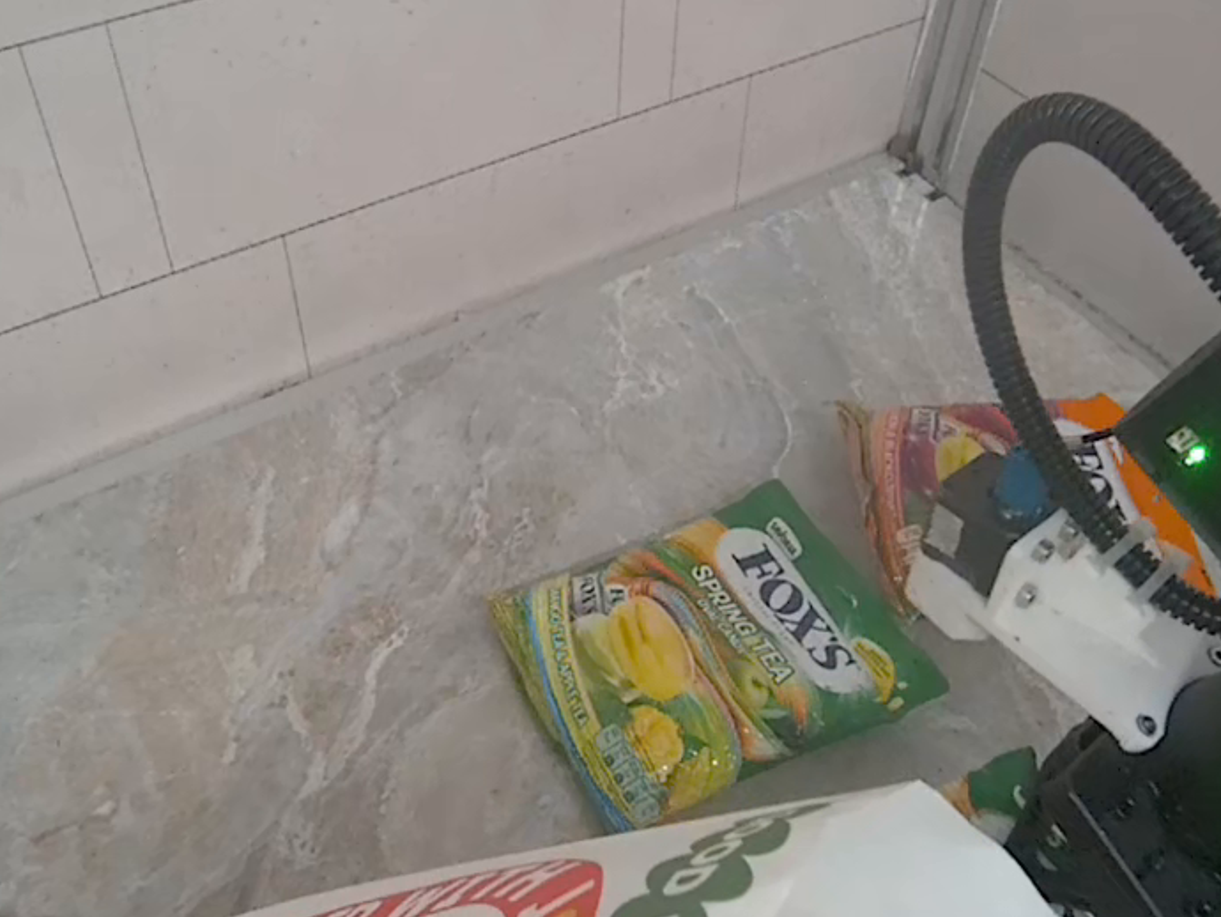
Operator: Please work out how wide the packet seen at 715,650 is.
Robot: 16 cm
Operator: depth of the packet seen at 715,650
Robot: 51 cm
